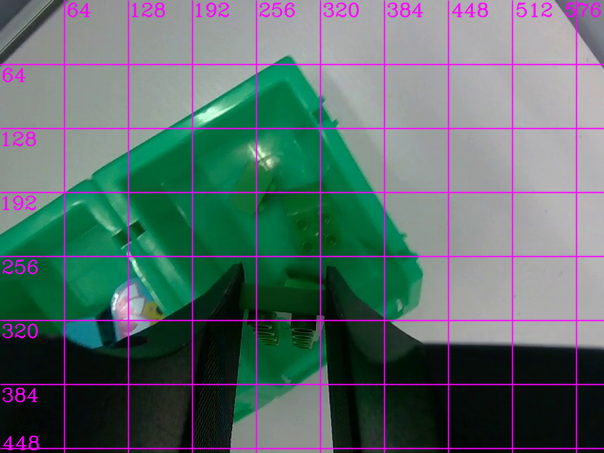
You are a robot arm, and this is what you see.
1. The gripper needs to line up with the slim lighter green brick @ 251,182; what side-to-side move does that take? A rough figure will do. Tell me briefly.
Around 1 in to the left.
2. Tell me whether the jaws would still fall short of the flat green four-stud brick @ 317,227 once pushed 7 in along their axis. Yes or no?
No
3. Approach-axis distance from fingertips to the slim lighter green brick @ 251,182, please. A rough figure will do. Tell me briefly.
4 in forward.
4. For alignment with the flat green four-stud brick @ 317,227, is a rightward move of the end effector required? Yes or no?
Yes
